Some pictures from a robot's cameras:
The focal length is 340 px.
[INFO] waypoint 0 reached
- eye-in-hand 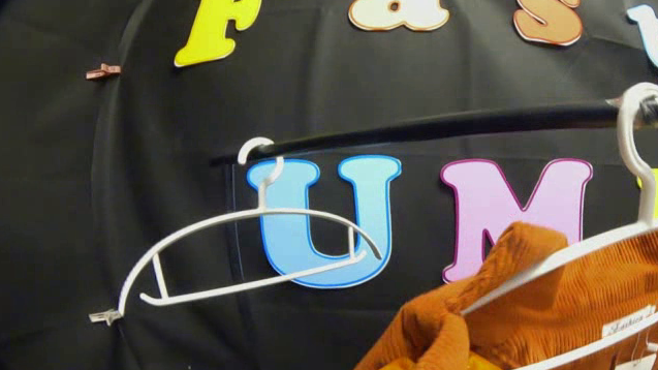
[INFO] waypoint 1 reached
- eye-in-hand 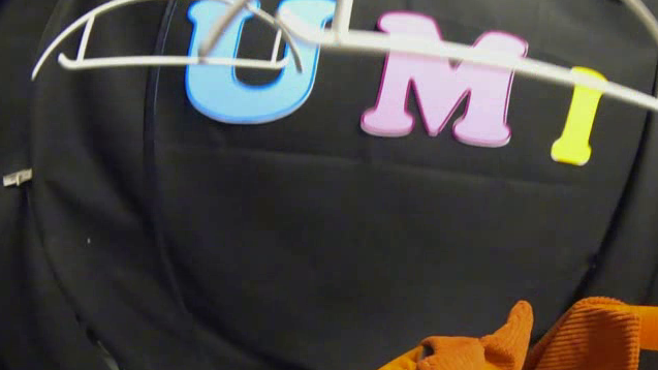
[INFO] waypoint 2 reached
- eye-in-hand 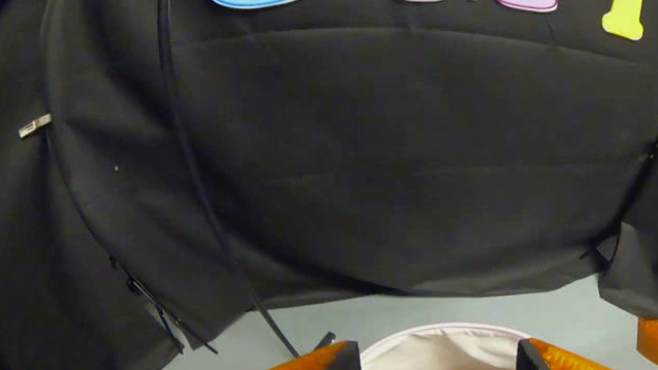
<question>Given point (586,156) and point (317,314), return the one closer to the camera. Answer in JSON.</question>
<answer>{"result": "point (586,156)"}</answer>
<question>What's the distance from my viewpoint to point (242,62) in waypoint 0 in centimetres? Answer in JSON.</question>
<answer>{"result_cm": 73.1}</answer>
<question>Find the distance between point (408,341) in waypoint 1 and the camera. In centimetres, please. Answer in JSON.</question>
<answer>{"result_cm": 87.4}</answer>
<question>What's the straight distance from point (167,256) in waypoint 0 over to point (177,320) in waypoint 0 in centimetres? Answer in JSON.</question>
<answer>{"result_cm": 20.4}</answer>
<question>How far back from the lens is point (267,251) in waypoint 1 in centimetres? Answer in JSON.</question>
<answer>{"result_cm": 73.3}</answer>
